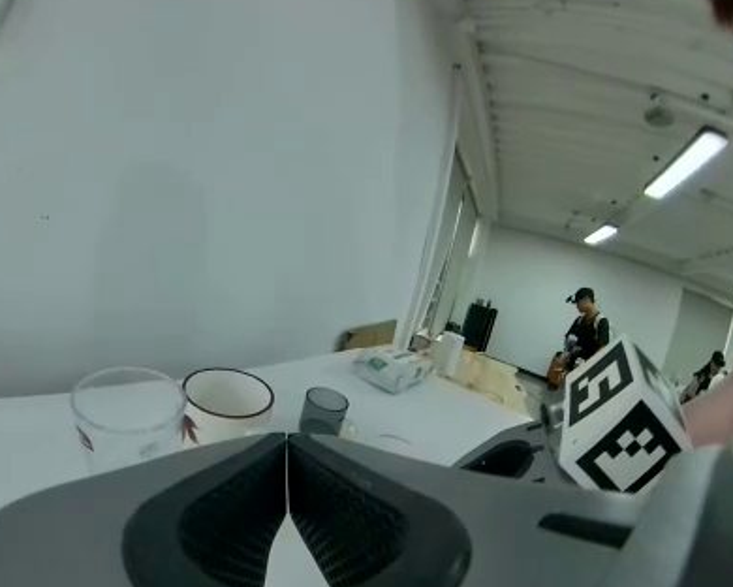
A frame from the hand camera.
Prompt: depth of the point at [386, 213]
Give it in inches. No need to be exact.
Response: That's 44 inches.

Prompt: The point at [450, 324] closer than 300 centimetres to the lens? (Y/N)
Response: N

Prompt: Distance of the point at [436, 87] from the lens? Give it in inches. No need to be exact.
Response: Around 54 inches.

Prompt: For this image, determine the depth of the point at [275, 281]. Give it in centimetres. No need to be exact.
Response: Maybe 66 centimetres.

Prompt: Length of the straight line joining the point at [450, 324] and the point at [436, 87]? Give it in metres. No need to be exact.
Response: That's roughly 4.03 metres.

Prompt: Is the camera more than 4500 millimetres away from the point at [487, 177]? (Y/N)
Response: N

